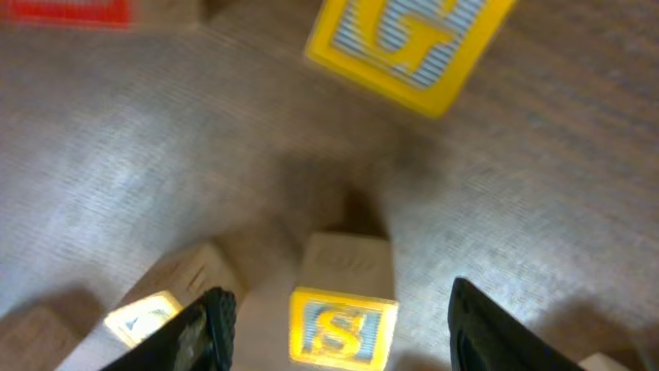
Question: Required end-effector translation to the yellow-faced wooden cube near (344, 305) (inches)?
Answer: 0.2 right, 0.0 down and 0.0 forward

